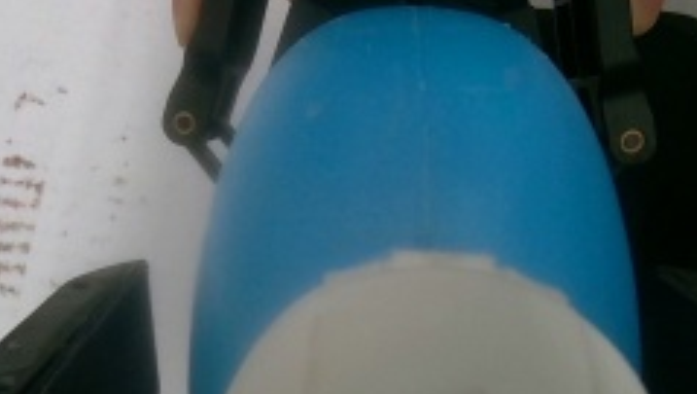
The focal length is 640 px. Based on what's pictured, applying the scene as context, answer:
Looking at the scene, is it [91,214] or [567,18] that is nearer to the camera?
[567,18]

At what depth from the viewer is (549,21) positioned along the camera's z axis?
148 millimetres

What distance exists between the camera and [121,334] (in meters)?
0.108

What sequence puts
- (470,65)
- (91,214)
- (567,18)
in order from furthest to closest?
(91,214), (567,18), (470,65)

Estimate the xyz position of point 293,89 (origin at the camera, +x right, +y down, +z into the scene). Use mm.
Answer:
(-7, -14, 86)

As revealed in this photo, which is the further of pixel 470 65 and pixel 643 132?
pixel 643 132

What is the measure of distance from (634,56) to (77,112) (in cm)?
29.0

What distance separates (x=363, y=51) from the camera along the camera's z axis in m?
0.087

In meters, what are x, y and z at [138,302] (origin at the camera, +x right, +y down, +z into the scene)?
(-0.040, 0.020, 0.117)

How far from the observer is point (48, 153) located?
0.329 meters

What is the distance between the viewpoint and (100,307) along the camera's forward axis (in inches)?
4.05

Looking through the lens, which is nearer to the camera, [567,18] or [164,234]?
[567,18]

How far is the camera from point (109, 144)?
331 mm

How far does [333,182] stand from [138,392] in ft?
0.238

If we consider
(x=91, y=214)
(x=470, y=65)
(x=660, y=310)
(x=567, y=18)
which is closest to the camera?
(x=470, y=65)

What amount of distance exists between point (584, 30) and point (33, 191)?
0.962 ft

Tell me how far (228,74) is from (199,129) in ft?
0.042

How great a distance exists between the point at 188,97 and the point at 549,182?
7.6 centimetres

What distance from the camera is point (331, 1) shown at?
0.387ft

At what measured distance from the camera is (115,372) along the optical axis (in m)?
0.104

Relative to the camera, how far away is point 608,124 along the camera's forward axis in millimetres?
124

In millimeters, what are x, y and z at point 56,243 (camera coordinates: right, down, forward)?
(-152, 24, 324)
